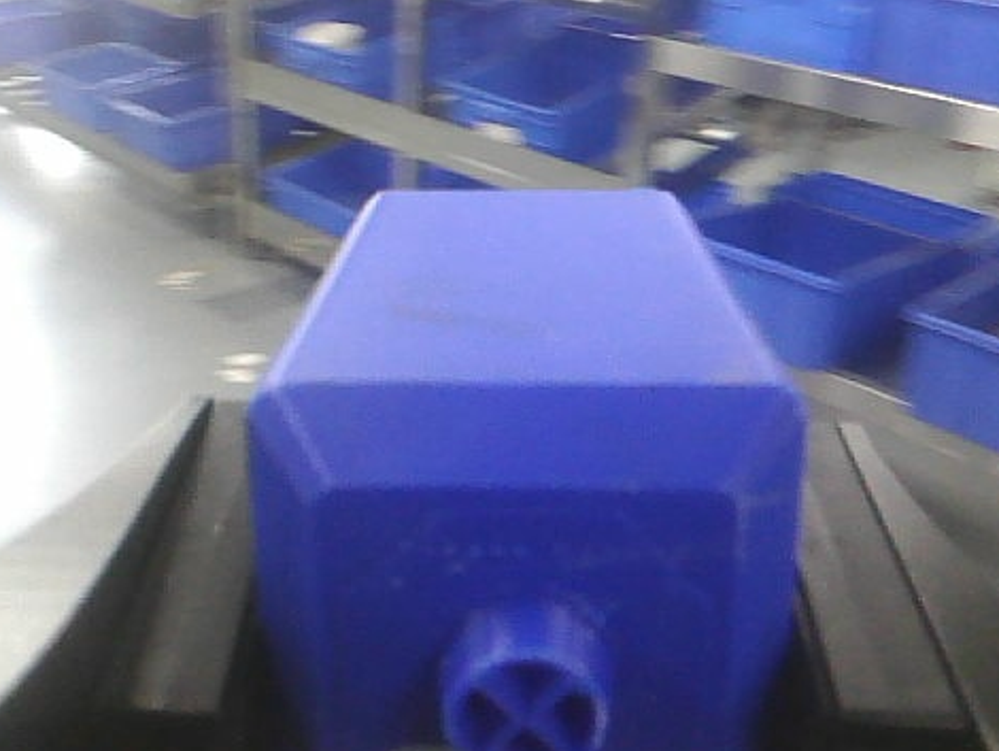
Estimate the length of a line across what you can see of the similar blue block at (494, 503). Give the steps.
True size ≈ 4.2 cm
Edges: (254, 503), (800, 503)
Size in pixels = 800 - 254 = 546 px
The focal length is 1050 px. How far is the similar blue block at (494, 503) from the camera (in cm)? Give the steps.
Depth = focal length × true size / size in pixels = 1050 × 4.2 / 546 = 8.1 cm
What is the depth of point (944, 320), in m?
1.669
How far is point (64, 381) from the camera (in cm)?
231.1
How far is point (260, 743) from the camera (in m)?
0.087
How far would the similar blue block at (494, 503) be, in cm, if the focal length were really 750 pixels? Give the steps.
Depth = focal length × true size / size in pixels = 750 × 4.2 / 546 = 5.8 cm
